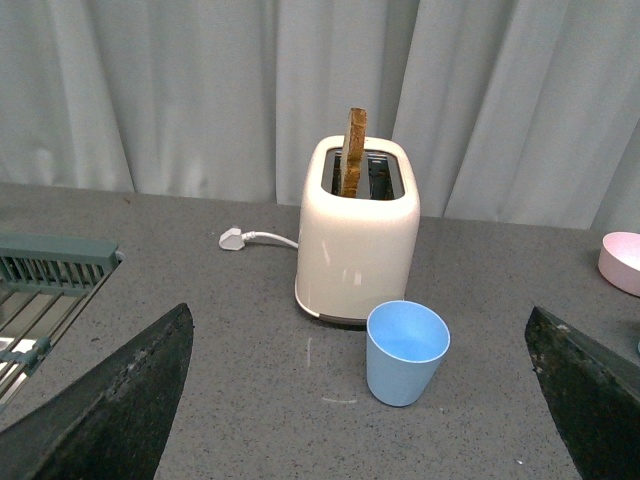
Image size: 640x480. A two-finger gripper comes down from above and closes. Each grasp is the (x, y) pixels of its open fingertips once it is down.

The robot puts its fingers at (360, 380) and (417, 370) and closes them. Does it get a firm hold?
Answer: No

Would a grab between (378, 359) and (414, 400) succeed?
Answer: No

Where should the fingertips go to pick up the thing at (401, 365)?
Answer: [[356, 364], [446, 380]]

